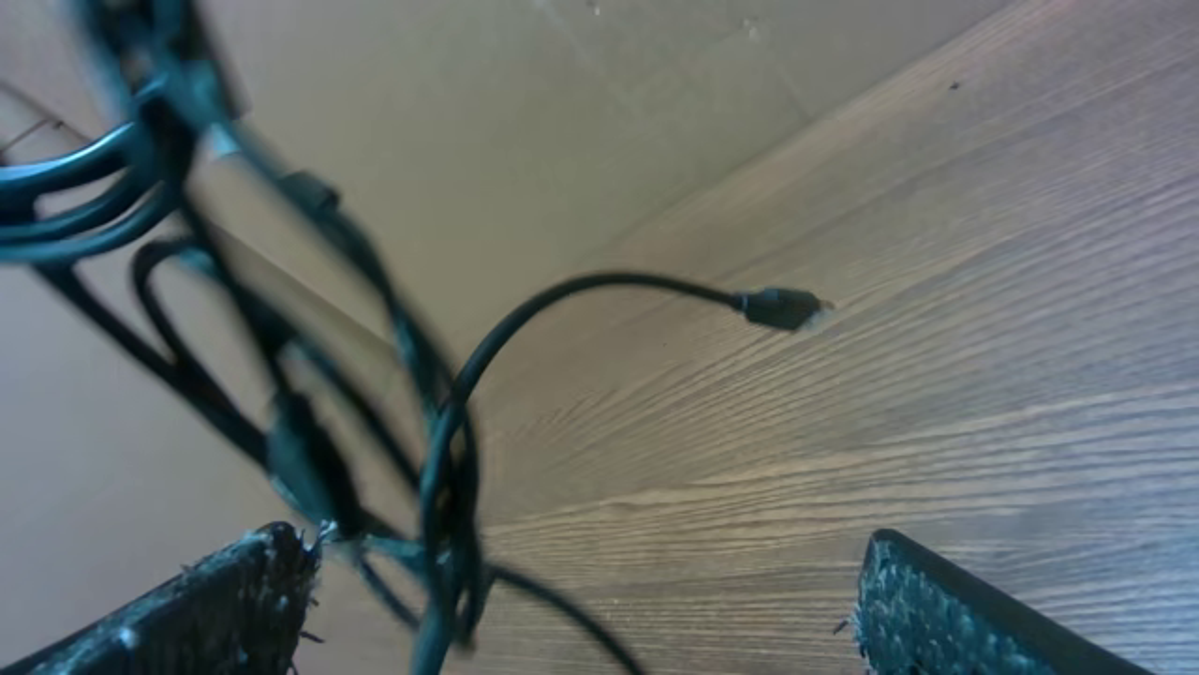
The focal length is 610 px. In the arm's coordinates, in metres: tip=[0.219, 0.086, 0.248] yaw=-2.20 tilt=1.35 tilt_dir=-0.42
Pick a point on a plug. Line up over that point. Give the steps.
Plug: pixel (780, 308)
Going straight down, the gripper lands: below the picture
Gap right in the picture: about -0.046 m
Gap up in the picture: about 0.335 m
Picture right, in the arm's axes = (cos(yaw), sin(yaw)) = (cos(-2.20), sin(-2.20)) = (-0.589, -0.808)
Picture up, in the arm's axes = (-sin(yaw), cos(yaw)) = (0.808, -0.589)
Move = gap right * picture right + gap up * picture up = -0.046 * (-0.589, -0.808) + 0.335 * (0.808, -0.589) = (0.298, -0.160) m
Goal = tip + move = (0.219, 0.086) + (0.298, -0.160) = (0.517, -0.074) m
Length of the move = sqrt(0.298^2 + (-0.160)^2) = 0.338 m
Lined up already (within 0.02 m)? 0.338 >= 0.02, so no
